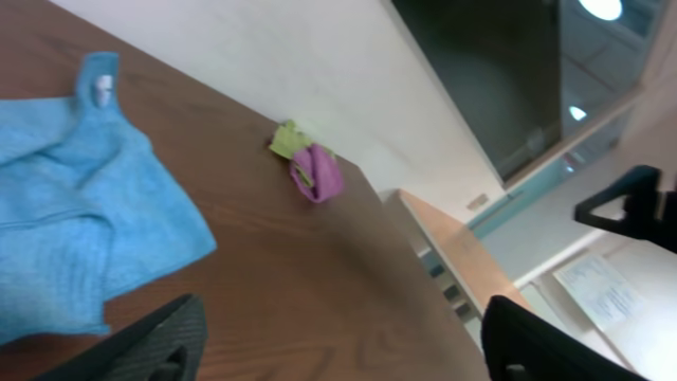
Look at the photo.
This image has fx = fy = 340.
Camera distance of the spot at (150, 169)? 0.370 m
What distance is the spot at (364, 348) from the camera at? 0.487 m
Tell me if the spot at (366, 247) is farther away than the spot at (390, 219). Return a boolean. false
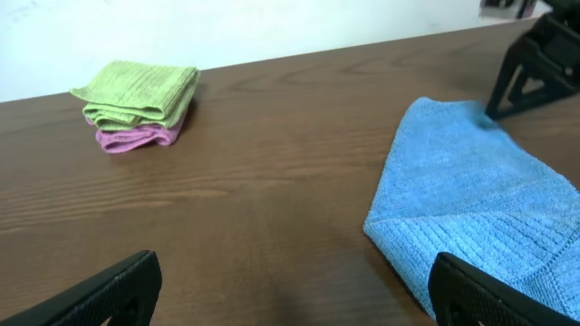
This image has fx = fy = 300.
Camera distance of the spot at (263, 105)? 0.463 m
What distance is the spot at (137, 302) from the camera at? 0.083 m
Tell me if the spot at (120, 99) is farther away than the spot at (283, 63). Return a boolean. false
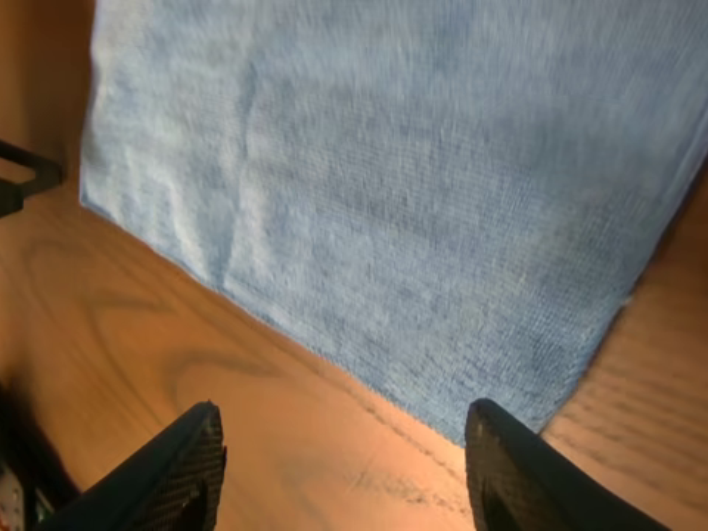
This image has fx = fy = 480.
Camera distance of the spot at (313, 483)? 0.203 m
What distance is the spot at (151, 127) from the camera at? 0.240 m
Tell me if the spot at (388, 509) is farther away than the spot at (52, 316). Return a boolean. false
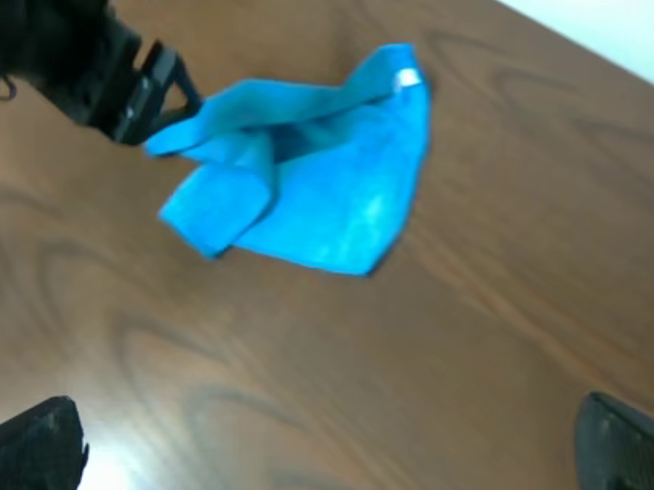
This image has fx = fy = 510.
Camera distance of the spot at (413, 300)? 0.468 m
What distance is the spot at (37, 142) from the camera at? 0.539 m
Tell me if the spot at (115, 222) is farther away than the spot at (416, 62). Return a boolean. false
